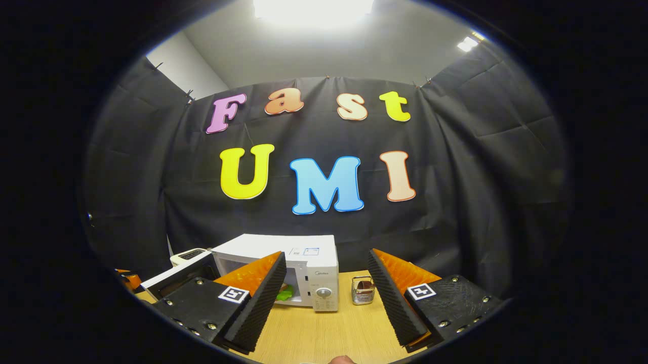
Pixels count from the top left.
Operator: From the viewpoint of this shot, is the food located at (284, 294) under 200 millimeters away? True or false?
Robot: false
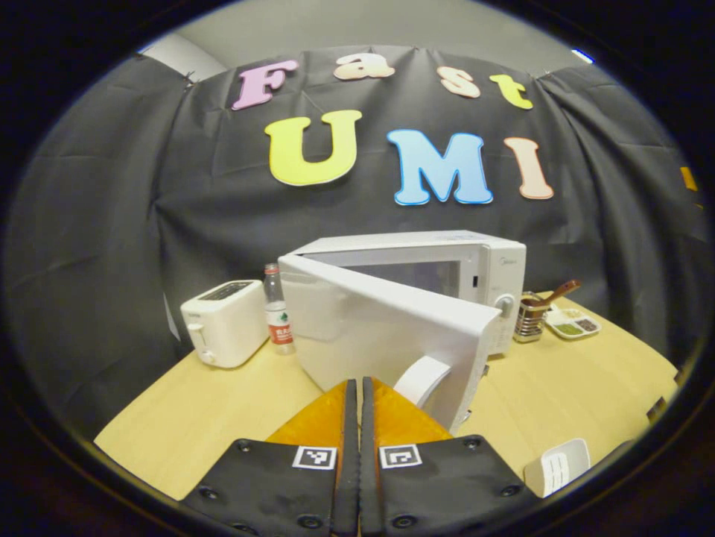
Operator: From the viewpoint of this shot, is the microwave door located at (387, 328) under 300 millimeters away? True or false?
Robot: true
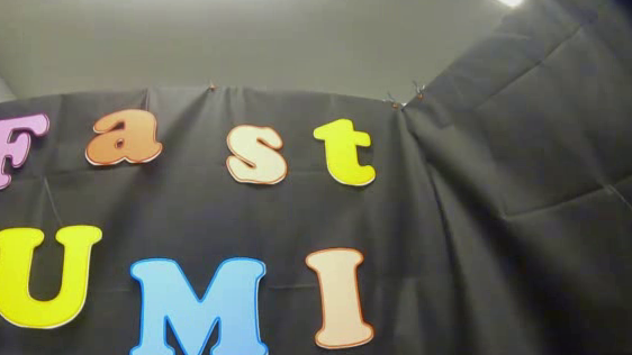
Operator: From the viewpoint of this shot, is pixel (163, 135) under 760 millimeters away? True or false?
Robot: false
